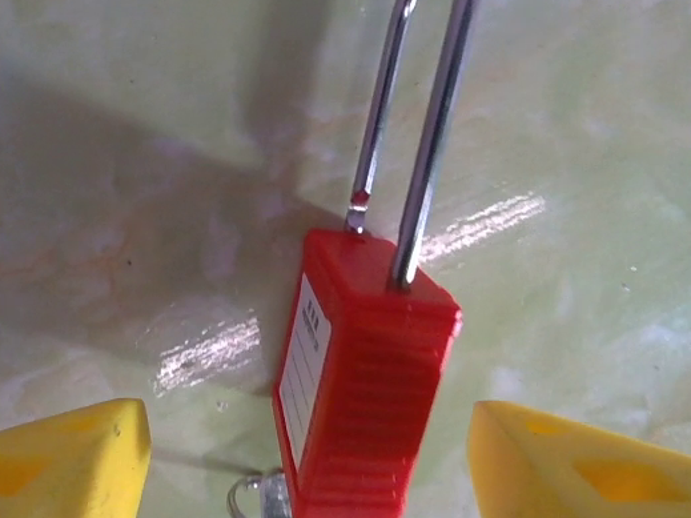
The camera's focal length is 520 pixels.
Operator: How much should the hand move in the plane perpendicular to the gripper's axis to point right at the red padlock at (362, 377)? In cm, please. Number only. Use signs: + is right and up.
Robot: (+0.9, +1.0)
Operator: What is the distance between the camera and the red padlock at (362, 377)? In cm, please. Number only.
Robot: 8.5
